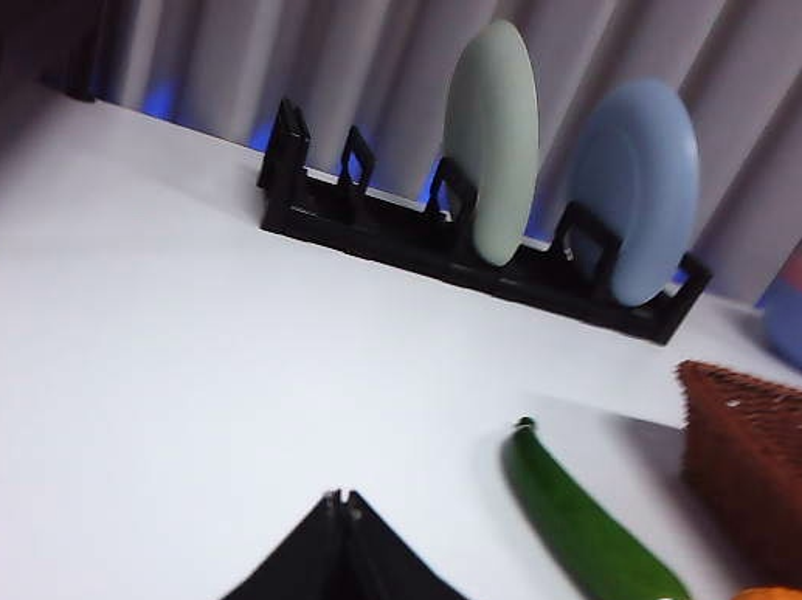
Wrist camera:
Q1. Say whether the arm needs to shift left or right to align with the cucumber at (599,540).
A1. right

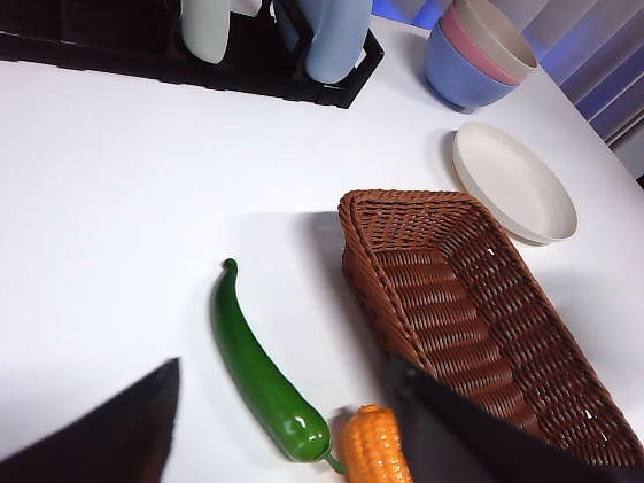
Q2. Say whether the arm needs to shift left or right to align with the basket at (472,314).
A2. right

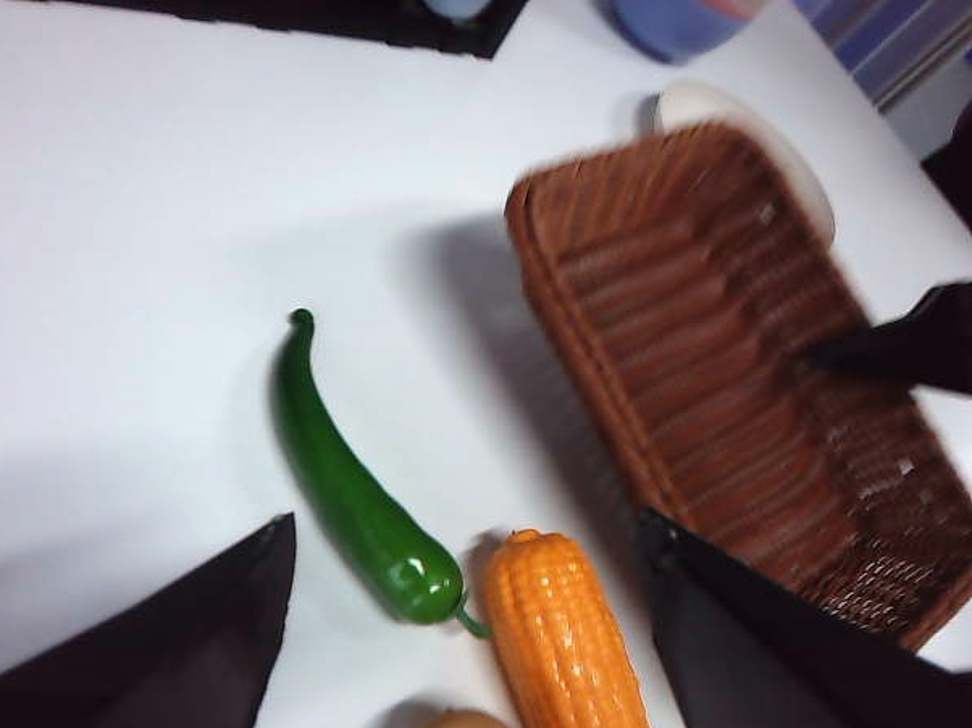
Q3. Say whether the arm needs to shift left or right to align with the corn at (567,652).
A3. right

